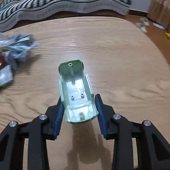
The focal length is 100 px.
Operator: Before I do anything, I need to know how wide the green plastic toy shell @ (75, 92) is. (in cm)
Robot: 3.6 cm.
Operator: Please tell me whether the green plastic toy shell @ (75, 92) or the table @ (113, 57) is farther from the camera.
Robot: The table.
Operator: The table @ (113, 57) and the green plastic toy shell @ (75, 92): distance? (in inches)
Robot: 6.9 in.
